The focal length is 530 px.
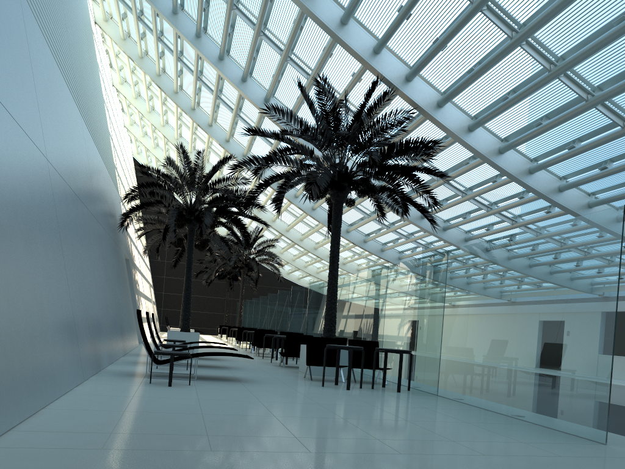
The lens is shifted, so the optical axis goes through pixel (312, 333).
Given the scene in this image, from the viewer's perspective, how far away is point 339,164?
11.2 metres

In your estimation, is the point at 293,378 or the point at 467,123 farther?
the point at 467,123

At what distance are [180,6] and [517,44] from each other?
470 inches

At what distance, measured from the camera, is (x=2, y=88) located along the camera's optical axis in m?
5.87

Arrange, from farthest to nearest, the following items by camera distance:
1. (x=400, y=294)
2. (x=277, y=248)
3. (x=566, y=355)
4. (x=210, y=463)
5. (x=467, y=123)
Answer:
(x=277, y=248) → (x=467, y=123) → (x=400, y=294) → (x=566, y=355) → (x=210, y=463)

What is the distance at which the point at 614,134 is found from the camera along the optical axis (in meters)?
10.6

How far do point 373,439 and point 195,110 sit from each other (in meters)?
21.5

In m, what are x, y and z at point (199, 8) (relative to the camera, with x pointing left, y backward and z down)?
(3.28, -15.50, -9.47)

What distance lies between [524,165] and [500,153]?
726 millimetres

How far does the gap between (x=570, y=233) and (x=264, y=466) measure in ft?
16.4

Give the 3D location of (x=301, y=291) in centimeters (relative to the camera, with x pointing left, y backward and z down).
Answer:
(44, -2062, -163)

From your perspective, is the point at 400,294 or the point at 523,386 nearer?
the point at 523,386

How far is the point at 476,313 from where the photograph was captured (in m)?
8.59

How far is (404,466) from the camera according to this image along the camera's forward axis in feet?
13.8

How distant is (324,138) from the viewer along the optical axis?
1140 cm

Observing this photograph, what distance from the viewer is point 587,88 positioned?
10.1 metres

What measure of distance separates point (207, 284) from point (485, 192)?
2846 centimetres

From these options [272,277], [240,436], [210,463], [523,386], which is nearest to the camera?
[210,463]

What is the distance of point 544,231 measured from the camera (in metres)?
7.10

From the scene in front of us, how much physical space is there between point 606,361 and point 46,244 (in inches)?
272

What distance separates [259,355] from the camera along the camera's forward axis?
700 inches

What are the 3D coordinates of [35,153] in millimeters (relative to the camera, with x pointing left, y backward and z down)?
(3660, -7037, -2379)
